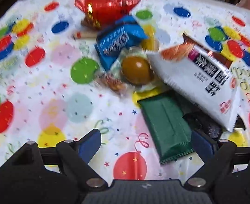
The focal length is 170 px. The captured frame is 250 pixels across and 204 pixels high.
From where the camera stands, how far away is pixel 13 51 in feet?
0.894

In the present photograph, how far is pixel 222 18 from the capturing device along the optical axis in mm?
355

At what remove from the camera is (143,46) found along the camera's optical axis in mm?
238

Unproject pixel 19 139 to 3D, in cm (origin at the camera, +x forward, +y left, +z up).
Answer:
(19.0, 13.7, -4.9)

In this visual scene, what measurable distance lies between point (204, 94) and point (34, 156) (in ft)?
0.553

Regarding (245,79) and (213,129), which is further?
(245,79)

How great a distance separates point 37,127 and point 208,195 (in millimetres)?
206

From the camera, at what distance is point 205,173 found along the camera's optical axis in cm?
6.2

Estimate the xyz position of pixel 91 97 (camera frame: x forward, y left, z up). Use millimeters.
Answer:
(225, 44, 6)

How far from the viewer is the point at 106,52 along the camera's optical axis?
235 mm

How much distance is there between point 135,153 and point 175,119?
0.061 meters

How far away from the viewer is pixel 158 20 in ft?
1.066

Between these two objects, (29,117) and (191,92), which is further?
(29,117)

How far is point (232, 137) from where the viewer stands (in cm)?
19.3

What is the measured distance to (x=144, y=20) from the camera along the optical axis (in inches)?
12.69

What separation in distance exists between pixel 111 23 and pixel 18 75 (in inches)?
6.93

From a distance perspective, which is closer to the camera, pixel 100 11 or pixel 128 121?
pixel 128 121
